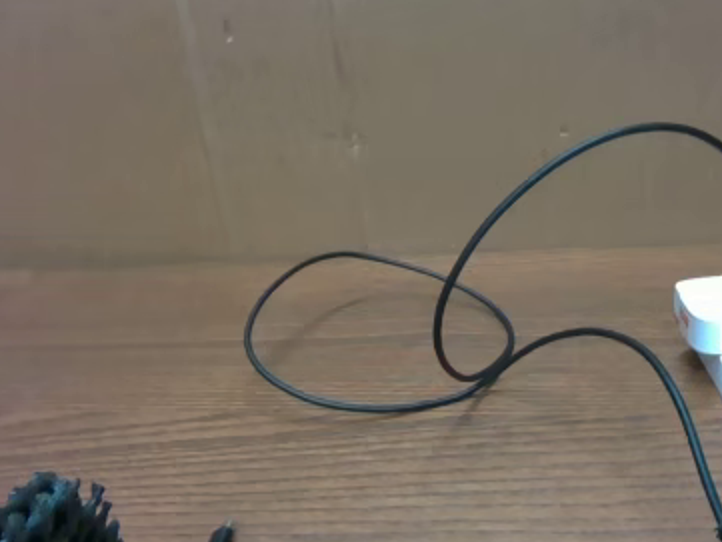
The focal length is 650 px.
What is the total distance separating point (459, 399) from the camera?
411mm

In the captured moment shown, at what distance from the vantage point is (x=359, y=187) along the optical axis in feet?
2.05

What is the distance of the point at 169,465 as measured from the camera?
40.3 cm

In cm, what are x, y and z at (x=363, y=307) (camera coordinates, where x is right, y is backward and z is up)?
(0.3, -55.2, -3.1)

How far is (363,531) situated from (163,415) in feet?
0.61

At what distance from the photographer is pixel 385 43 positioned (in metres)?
0.56

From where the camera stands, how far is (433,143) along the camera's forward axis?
23.13 inches

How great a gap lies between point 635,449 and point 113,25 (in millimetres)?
567

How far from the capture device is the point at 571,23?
515mm

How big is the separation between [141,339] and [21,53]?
1.041 ft

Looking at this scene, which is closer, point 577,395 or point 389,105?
point 577,395

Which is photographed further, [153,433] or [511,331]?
[511,331]

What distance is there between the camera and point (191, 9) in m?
0.59

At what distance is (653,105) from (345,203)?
292mm

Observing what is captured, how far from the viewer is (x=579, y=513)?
0.31 meters

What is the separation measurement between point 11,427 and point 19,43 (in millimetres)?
382

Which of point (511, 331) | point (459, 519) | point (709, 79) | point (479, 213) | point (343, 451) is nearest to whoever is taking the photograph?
point (459, 519)

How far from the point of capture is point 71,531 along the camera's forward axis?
0.09 m

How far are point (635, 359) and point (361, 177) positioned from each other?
0.31 metres

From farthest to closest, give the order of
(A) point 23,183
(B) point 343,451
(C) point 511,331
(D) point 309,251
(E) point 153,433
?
(A) point 23,183
(D) point 309,251
(C) point 511,331
(E) point 153,433
(B) point 343,451

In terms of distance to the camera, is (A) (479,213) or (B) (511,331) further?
(A) (479,213)

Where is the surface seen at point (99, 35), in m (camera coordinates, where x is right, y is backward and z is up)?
(-0.239, -0.627, 0.218)

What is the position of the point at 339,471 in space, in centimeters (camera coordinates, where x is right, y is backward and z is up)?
(-1.2, -37.1, -11.4)
